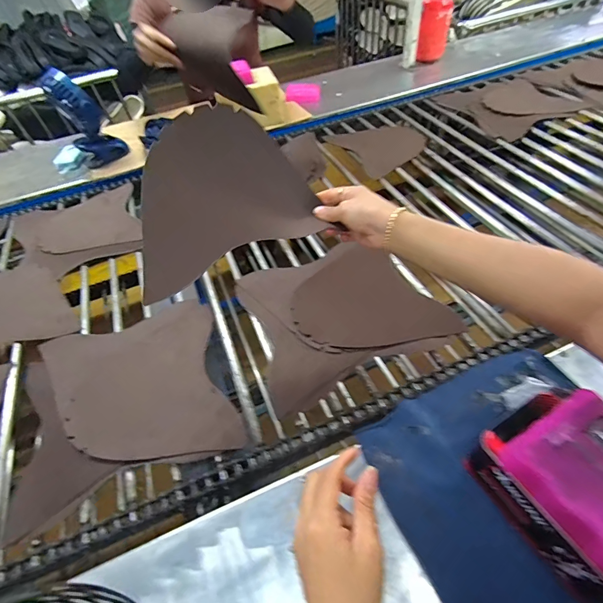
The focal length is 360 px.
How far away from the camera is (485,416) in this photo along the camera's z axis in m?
0.456

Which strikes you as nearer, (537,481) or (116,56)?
(537,481)

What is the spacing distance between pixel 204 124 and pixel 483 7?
1.540m

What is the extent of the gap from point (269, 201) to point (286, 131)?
2.202ft

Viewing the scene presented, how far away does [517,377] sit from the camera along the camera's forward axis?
19.12 inches

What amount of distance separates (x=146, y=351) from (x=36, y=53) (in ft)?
4.776

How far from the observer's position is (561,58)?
47.28 inches

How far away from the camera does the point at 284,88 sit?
1.195 m

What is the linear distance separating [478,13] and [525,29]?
193mm

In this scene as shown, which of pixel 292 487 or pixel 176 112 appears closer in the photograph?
pixel 292 487

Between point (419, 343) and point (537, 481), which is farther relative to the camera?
point (419, 343)

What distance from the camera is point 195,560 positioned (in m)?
0.399

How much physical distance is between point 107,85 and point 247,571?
159.9 centimetres

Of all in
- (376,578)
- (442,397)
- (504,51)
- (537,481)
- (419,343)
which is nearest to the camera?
(376,578)

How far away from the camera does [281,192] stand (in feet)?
1.579

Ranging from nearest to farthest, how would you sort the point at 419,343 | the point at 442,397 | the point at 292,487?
the point at 292,487, the point at 442,397, the point at 419,343

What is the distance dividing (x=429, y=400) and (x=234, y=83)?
0.733m

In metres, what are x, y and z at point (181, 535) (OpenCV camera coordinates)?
(-0.134, 0.263, 0.407)

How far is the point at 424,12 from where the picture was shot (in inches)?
46.04

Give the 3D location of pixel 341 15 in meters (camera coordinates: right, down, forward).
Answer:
(0.236, -1.674, 2.125)

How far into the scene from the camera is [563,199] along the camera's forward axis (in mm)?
757

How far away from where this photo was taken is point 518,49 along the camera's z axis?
1290 millimetres

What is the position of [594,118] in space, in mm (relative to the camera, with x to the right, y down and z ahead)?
(768, -481, 951)
